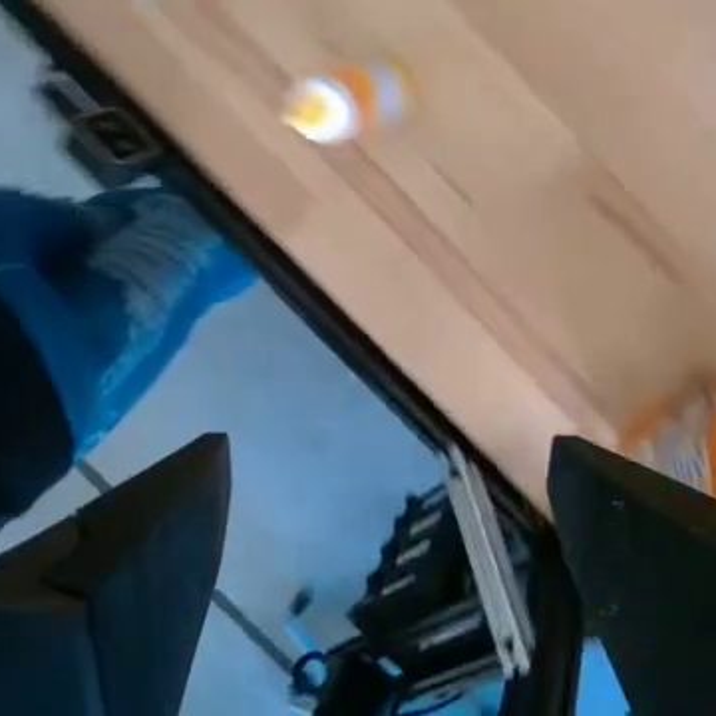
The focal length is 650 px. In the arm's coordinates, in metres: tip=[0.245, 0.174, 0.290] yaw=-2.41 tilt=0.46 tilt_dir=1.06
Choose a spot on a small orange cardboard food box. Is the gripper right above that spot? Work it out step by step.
Small orange cardboard food box: pixel (703, 440)
Going straight down, the gripper lands at: (592, 144)
Offset right in the image ≈ 0.086 m
Offset up in the image ≈ -0.133 m
Image right, in the arm's axes = (cos(yaw), sin(yaw)) = (cos(-2.41), sin(-2.41)) = (-0.744, -0.668)
Image up, in the arm's axes = (-sin(yaw), cos(yaw)) = (0.668, -0.744)
Move = offset right × image right + offset up × image up = 0.086 × (-0.744, -0.668) + (-0.133) × (0.668, -0.744) = (-0.153, 0.042) m
Target = tip + move = (0.245, 0.174) + (-0.153, 0.042) = (0.092, 0.216) m
Distance to move = √((-0.153)² + 0.042²) = 0.159 m
Lined up (within 0.02 m)? 0.159 ≥ 0.02, so no
